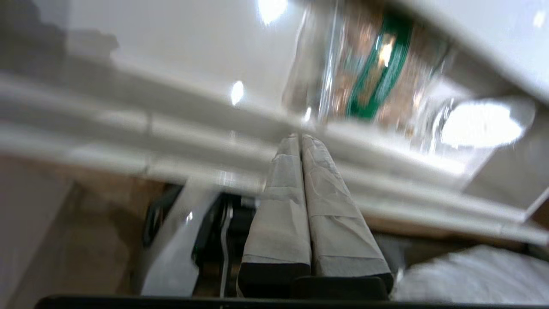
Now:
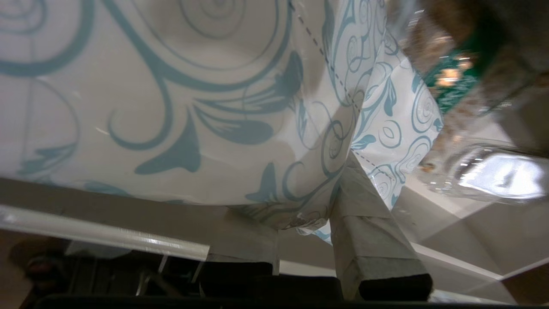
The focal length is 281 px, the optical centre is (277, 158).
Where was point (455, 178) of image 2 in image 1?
[439, 135]
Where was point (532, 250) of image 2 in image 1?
[540, 181]
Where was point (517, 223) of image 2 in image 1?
[519, 163]
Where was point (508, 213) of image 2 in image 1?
[508, 158]
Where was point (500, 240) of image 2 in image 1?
[511, 183]
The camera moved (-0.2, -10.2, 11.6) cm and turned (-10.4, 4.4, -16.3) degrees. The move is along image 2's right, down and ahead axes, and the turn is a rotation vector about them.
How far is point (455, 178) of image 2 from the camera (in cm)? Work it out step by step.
In image 1: (439, 135)
Lens distortion: small
With the camera's turn undone = (439, 135) rotated by (10.4, -4.4, 16.3) degrees = (421, 128)
Parallax in y = 128 - 178 = -50 px
Pixels from centre = 128 - 158 = -30 px
Depth = (focal length * move down - pixels from centre * move ahead) / parallax = (281 * (-10.2) - (-30) * 11.6) / (-50) = (-2866.2 - (-348)) / (-50) = -2518.2 / (-50) = 50.4 cm
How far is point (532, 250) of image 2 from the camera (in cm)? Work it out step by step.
In image 1: (540, 181)
Lens distortion: small
With the camera's turn undone = (540, 181) rotated by (10.4, -4.4, 16.3) degrees = (489, 195)
Parallax in y = 195 - 250 = -55 px
Pixels from centre = 195 - 158 = 37 px
Depth = (focal length * move down - pixels from centre * move ahead) / parallax = (281 * (-10.2) - 37 * 11.6) / (-55) = (-2866.2 - 429.2) / (-55) = -3295.4 / (-55) = 59.9 cm
